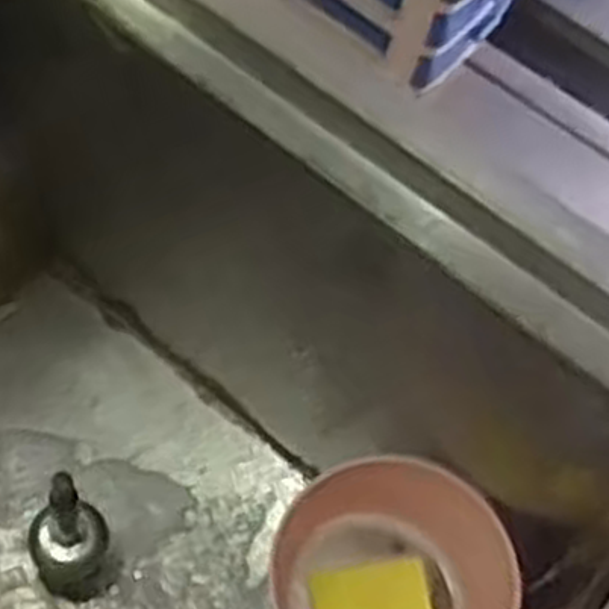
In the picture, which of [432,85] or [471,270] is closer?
[471,270]

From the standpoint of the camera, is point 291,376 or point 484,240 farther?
point 291,376

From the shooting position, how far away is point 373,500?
83.1 cm

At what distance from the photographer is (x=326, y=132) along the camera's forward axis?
60.8cm

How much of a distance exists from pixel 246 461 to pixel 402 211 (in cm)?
39.7

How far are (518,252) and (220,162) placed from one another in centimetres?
39.0

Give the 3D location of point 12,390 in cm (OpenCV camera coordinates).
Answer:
(-23.8, 7.0, 95.5)

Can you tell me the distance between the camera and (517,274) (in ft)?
1.907

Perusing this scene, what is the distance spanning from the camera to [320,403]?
98.0 centimetres

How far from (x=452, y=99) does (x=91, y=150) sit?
285 mm

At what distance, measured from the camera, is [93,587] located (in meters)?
0.863

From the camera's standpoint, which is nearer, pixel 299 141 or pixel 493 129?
pixel 299 141

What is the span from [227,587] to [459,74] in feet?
1.407

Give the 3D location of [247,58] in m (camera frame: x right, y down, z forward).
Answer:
(-0.030, -0.129, 0.619)

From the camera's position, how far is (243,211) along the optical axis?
36.80 inches

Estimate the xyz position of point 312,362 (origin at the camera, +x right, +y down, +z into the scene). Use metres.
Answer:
(0.006, 0.047, 0.973)

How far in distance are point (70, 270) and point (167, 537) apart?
0.235 metres

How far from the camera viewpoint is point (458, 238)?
1.927 ft

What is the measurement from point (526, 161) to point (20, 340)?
17.01 inches

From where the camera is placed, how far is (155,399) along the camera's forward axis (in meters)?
0.940

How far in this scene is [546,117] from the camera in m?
0.927
